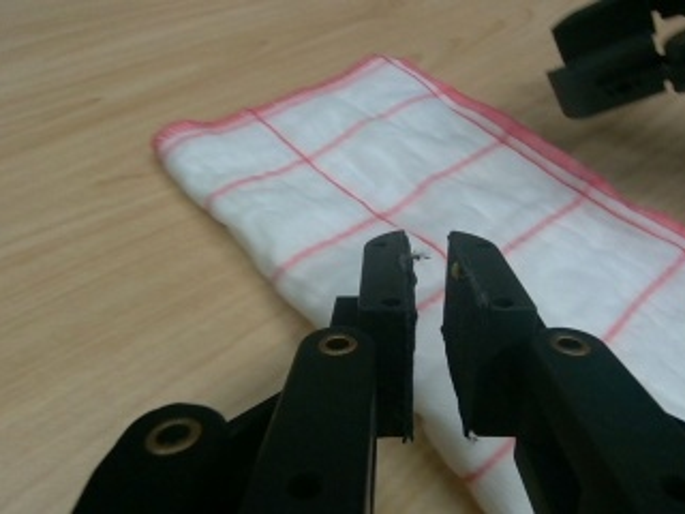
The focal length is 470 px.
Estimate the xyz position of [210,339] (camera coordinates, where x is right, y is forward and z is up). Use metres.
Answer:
(-0.044, 0.160, -0.028)

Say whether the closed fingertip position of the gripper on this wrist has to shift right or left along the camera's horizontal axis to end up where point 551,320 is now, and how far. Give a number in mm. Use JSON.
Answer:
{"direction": "right", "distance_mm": 53}

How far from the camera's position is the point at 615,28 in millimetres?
198

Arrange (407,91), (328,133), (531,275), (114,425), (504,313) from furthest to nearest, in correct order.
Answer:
(407,91) > (328,133) > (531,275) > (114,425) > (504,313)

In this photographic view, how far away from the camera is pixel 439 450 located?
0.130 meters

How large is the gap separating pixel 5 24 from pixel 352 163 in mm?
228

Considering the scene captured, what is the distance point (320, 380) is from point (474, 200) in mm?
140

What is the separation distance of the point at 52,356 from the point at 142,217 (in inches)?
2.42

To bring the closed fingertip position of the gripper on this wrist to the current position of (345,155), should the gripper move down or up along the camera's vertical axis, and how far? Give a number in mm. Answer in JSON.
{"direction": "up", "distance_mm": 47}

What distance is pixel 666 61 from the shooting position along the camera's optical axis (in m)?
0.159

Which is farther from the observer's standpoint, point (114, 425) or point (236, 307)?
point (236, 307)

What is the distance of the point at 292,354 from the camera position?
0.157 m

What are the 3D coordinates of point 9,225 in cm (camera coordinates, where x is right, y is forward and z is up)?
(-12.6, 18.8, 1.2)

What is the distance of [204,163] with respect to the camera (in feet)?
0.646

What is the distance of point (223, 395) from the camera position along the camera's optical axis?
5.83 inches

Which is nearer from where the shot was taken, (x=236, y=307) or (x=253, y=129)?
(x=236, y=307)

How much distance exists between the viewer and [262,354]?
15.7 cm

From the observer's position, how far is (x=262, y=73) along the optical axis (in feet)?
0.851

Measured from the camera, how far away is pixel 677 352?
0.515ft

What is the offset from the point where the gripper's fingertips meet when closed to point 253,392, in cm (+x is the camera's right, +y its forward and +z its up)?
(-4.7, 3.8, -4.1)

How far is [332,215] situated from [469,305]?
0.353 feet

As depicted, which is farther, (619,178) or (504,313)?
(619,178)

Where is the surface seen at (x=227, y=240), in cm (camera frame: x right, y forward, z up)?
(-4.4, 18.6, 0.6)

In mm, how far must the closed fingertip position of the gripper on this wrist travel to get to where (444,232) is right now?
68

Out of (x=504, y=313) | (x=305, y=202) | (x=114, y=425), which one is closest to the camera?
(x=504, y=313)

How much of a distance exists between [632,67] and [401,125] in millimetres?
98
